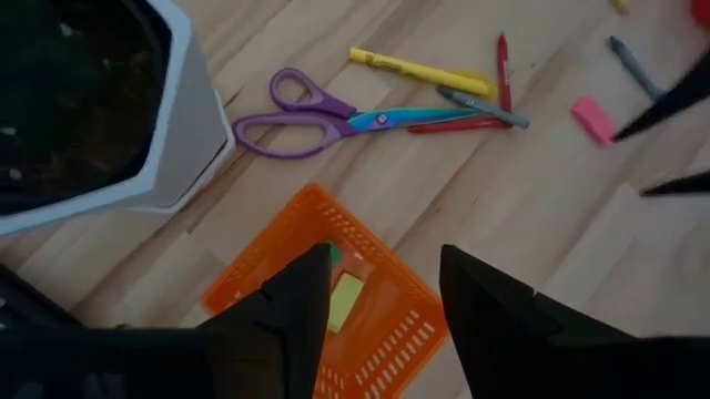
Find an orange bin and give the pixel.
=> column 383, row 315
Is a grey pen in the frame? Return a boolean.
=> True
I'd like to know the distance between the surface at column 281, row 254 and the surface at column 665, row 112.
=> Around 27.0 centimeters, point to point.
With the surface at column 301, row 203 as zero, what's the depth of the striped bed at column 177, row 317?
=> I can't spot any striped bed.
